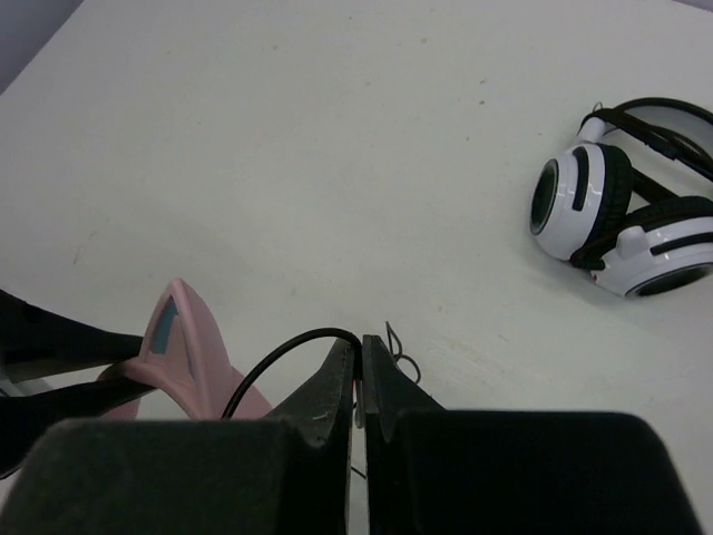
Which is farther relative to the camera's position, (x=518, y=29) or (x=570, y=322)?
(x=518, y=29)

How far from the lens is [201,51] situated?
545mm

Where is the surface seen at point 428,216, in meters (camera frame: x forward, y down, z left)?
(0.439, -0.054, -0.066)

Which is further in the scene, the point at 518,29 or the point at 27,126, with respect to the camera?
the point at 27,126

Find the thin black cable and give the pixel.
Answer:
[284,347]

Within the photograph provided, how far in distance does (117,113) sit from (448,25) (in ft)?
1.35

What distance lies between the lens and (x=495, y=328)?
0.40 m

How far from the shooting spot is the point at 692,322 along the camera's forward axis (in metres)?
0.38

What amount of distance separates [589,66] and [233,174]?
1.321ft

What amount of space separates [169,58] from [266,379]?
1.388 feet

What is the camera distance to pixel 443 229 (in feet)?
1.42

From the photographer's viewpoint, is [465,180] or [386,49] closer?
[465,180]

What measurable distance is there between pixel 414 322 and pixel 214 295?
0.670ft

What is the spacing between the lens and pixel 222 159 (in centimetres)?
49.3

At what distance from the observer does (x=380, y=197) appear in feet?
1.48

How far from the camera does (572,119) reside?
44.8 cm

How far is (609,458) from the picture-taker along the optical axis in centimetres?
3.2

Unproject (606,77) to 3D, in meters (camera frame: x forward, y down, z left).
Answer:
(0.456, -0.203, -0.258)
